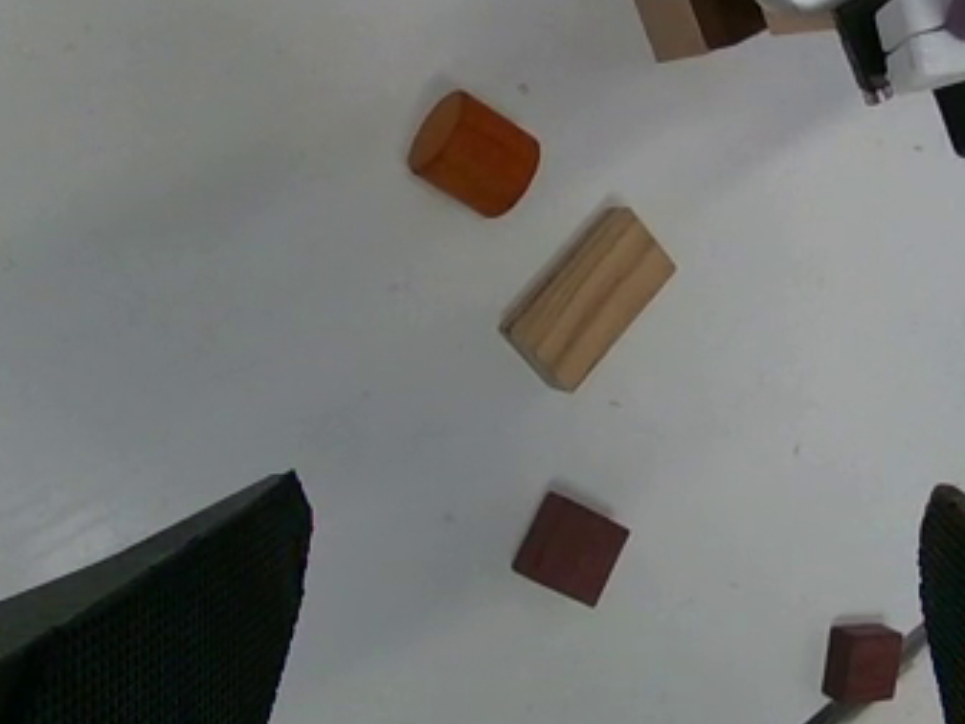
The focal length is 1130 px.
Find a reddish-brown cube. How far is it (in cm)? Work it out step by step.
Position in the image: (570, 553)
Opposite edges: (528, 529), (612, 568)
Size in the image = √((612 - 528)² + (568 - 529)²) = 93 px
Real size ≈ 3.3 cm
Depth = focal length × real size / size in the image = 1130 × 3.3 / 93 = 40.1 cm
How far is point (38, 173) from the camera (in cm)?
29.4
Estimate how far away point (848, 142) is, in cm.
45.0
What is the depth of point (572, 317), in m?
0.372
